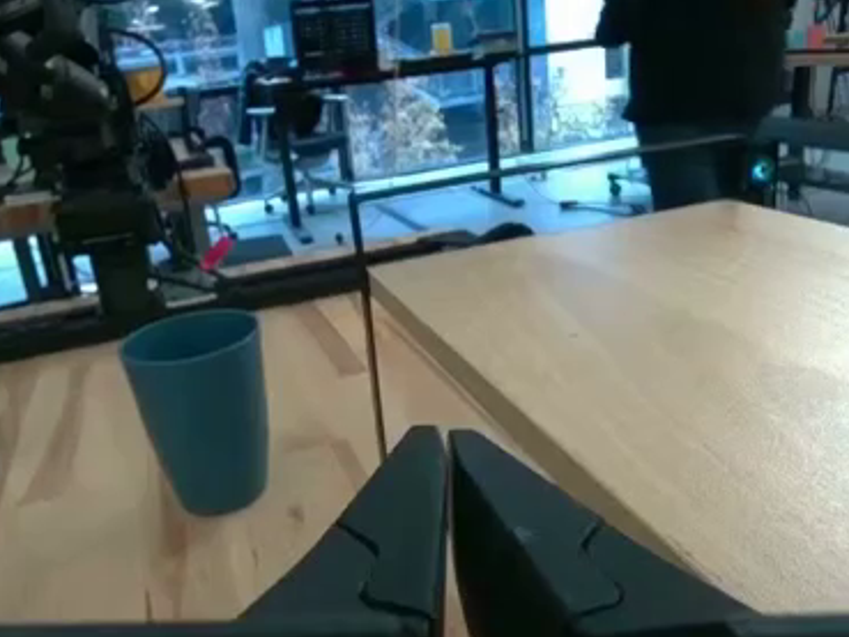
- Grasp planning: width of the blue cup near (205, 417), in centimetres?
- 7 cm or so.
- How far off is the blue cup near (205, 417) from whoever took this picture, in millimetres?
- 398 mm.
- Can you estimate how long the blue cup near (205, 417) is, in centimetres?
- Estimated 12 cm.
